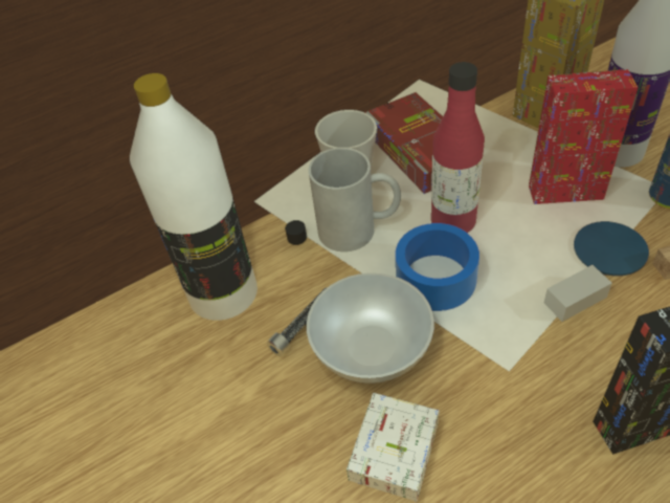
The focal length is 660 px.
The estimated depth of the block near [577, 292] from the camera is 75.2 cm.
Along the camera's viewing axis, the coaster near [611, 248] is 82.0 cm out.
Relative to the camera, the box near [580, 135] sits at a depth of 80.0 cm.
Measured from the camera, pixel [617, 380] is 60.4 cm away.
